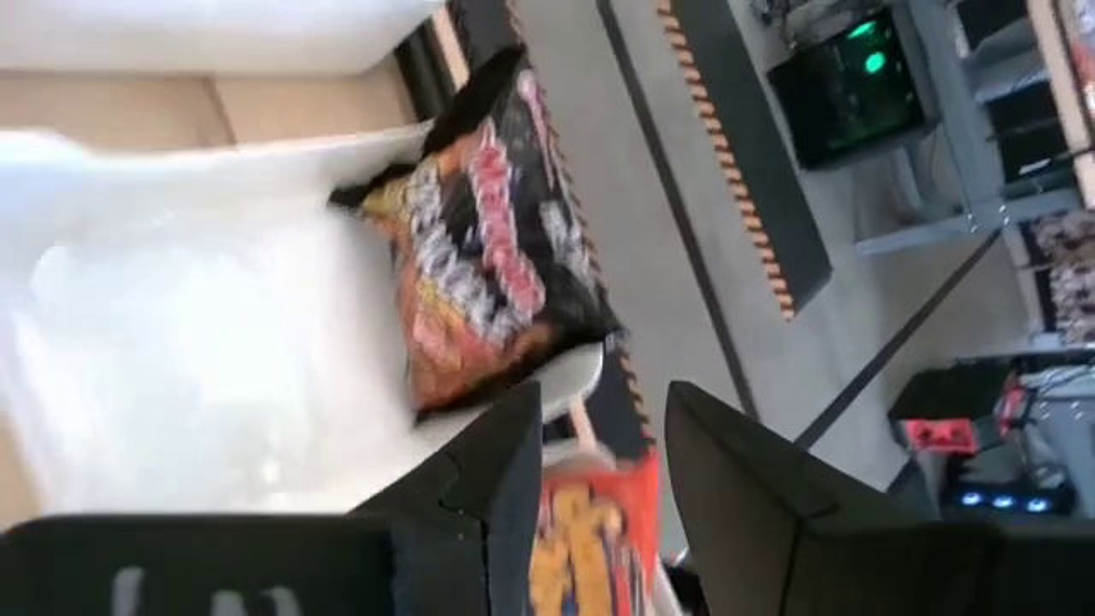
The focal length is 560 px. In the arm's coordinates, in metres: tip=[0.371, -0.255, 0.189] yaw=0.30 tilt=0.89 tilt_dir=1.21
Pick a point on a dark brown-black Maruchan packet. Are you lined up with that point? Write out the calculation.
Dark brown-black Maruchan packet: pixel (500, 293)
Spot straight below the gripper: (334, 446)
Offset right in the picture: about 0.036 m
Offset up in the picture: about 0.058 m
Picture right, in the arm's axes = (cos(yaw), sin(yaw)) = (cos(0.30), sin(0.30)) = (0.955, 0.296)
Picture up, in the arm's axes = (-sin(yaw), cos(yaw)) = (-0.296, 0.955)
Move = offset right * picture right + offset up * picture up = 0.036 * (0.955, 0.296) + 0.058 * (-0.296, 0.955) = (0.017, 0.066) m
Target = tip + move = (0.371, -0.255) + (0.017, 0.066) = (0.388, -0.189) m
Length of the move = sqrt(0.017^2 + 0.066^2) = 0.068 m
Lined up (within 0.02 m)? 0.068 >= 0.02, so no
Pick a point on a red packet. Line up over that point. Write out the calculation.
Red packet: pixel (594, 548)
Spot straight below the gripper: (334, 446)
Offset right in the picture: about 0.087 m
Offset up in the picture: about -0.041 m
Picture right, in the arm's axes = (cos(yaw), sin(yaw)) = (cos(0.30), sin(0.30)) = (0.955, 0.296)
Picture up, in the arm's axes = (-sin(yaw), cos(yaw)) = (-0.296, 0.955)
Move = offset right * picture right + offset up * picture up = 0.087 * (0.955, 0.296) + (-0.041) * (-0.296, 0.955) = (0.095, -0.013) m
Target = tip + move = (0.371, -0.255) + (0.095, -0.013) = (0.466, -0.268) m
Length of the move = sqrt(0.095^2 + (-0.013)^2) = 0.096 m
Lined up before the move (within 0.02 m)? 0.096 >= 0.02, so no
